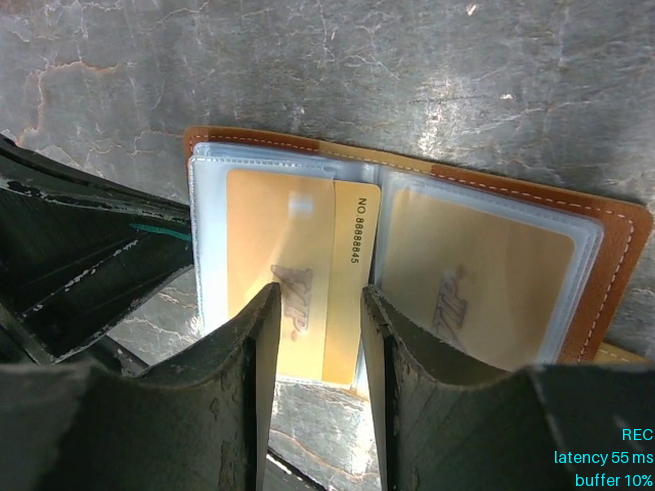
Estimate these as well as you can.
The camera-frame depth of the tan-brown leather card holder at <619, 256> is 107 mm.
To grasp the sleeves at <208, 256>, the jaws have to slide left.
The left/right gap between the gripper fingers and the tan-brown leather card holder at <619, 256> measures 81 mm right.
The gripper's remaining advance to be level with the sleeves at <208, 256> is 17 mm.
